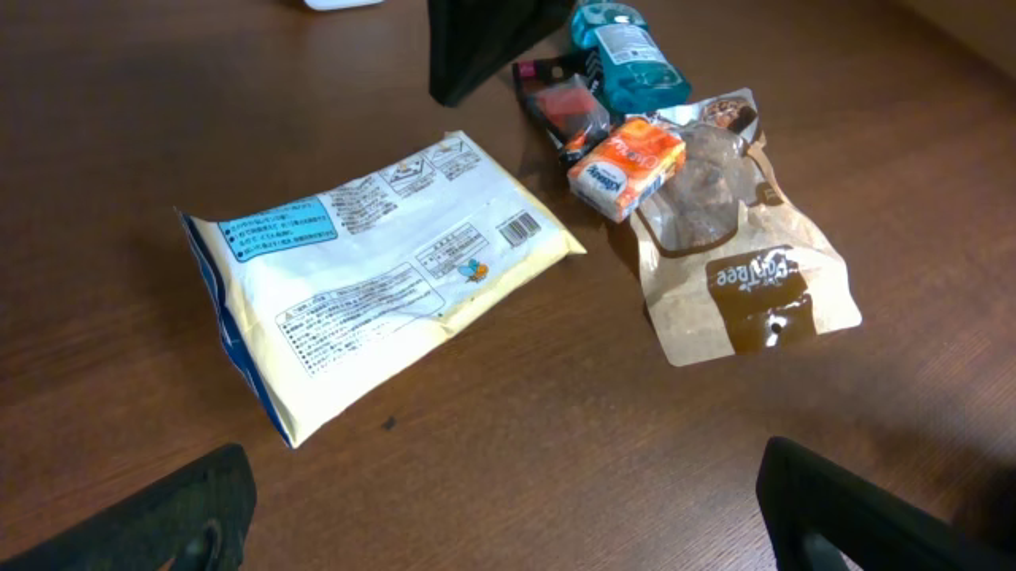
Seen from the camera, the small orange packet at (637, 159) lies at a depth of 37.6cm.
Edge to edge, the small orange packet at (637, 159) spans 5.3cm.
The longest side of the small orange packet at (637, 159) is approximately 8.0cm.
